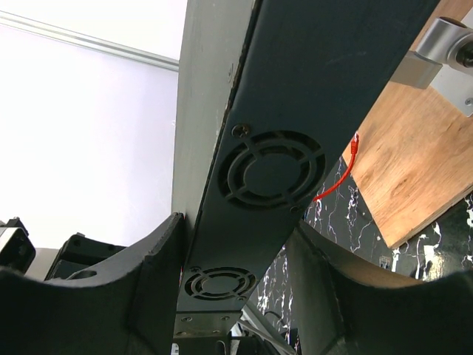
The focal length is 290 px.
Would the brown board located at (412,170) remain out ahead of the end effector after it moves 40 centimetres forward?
No
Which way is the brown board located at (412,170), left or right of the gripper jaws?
I'm going with right.
